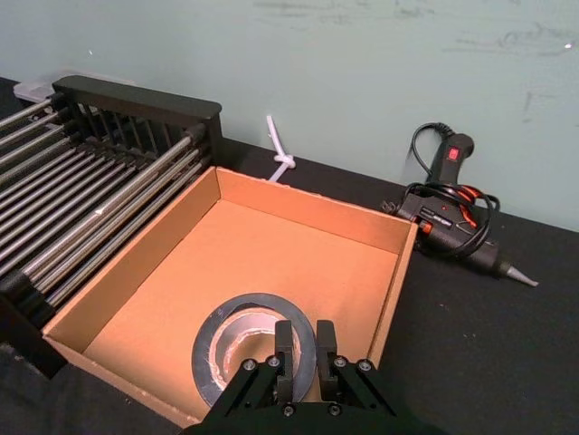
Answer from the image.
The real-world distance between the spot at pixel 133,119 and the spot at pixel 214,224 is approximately 14.7cm.
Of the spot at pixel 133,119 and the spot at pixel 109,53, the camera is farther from the spot at pixel 109,53.
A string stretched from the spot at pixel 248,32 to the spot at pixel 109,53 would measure 23.1cm.
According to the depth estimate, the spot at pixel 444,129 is 34.1cm from the camera.
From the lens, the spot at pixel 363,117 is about 37.3cm away.
